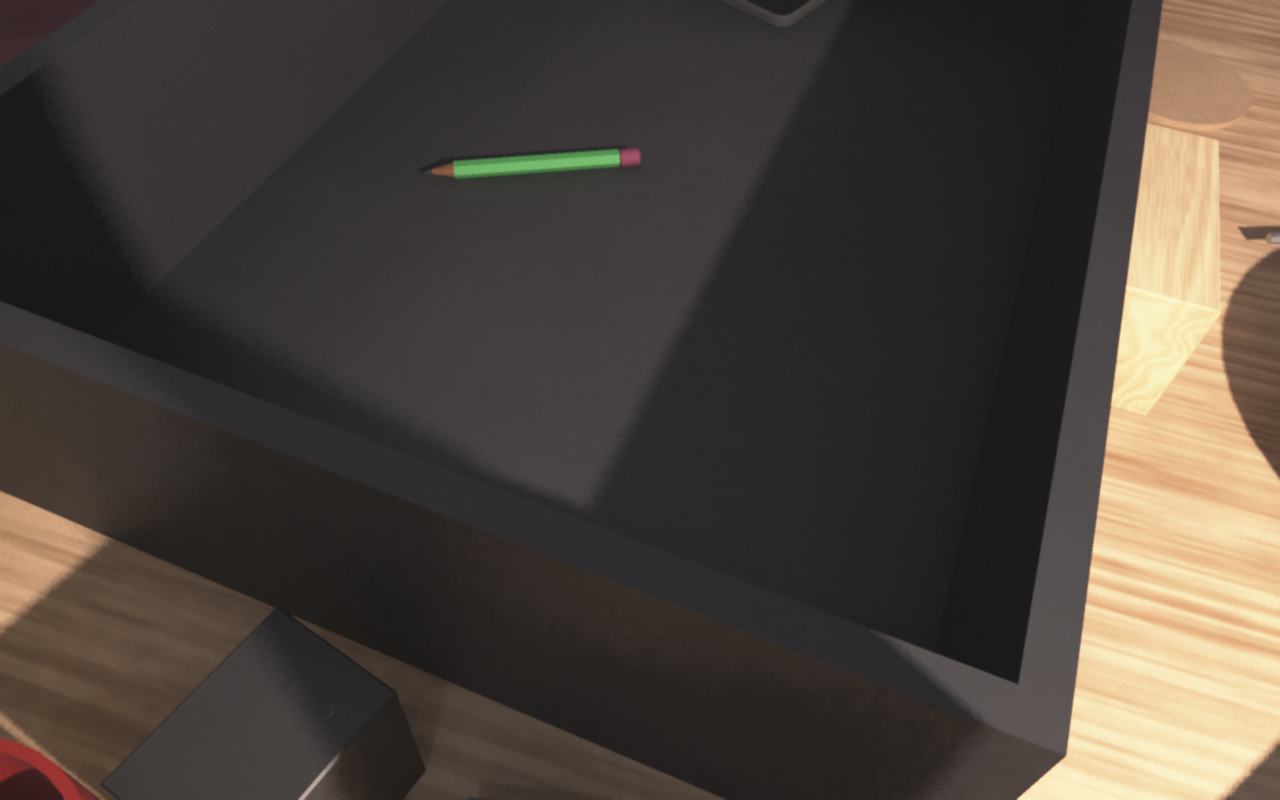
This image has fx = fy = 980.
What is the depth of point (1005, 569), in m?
0.288
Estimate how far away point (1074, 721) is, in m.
0.350
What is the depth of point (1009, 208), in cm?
52.0
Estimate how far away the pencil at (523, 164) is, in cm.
51.1
